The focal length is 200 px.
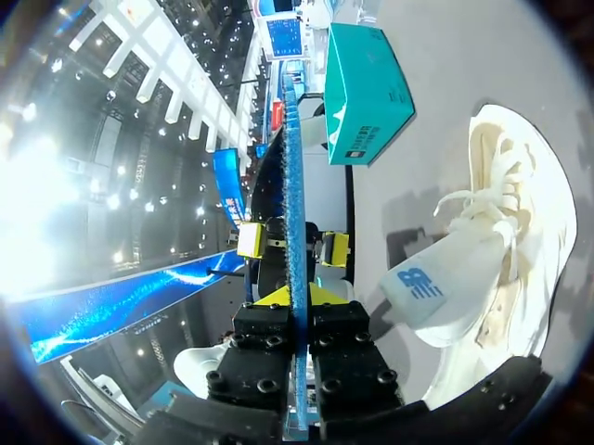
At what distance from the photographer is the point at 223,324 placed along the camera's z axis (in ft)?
20.202

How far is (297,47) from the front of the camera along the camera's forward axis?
5086 mm

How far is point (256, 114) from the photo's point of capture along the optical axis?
7048 millimetres

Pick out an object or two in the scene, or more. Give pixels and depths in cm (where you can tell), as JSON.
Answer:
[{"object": "tongue", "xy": [418, 288], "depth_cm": 8.3}, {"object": "thin insole", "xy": [294, 185]}]

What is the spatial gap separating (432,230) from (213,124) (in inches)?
309.59

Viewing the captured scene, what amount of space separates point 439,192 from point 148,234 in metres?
5.773

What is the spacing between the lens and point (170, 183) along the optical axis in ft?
15.726

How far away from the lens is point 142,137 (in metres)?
3.555

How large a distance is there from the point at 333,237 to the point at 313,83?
7030mm

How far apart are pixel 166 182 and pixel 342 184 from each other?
192.26 inches

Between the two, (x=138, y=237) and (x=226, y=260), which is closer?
(x=138, y=237)

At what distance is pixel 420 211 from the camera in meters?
0.321

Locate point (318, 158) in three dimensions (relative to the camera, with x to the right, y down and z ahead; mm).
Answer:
(242, -763, 2634)

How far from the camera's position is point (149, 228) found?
13.529ft

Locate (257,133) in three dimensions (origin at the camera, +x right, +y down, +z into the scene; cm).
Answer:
(-167.9, -306.1, 702.8)

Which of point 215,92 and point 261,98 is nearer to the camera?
point 215,92

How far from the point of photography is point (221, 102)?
647.8 centimetres

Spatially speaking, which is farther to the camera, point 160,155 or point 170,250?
point 170,250
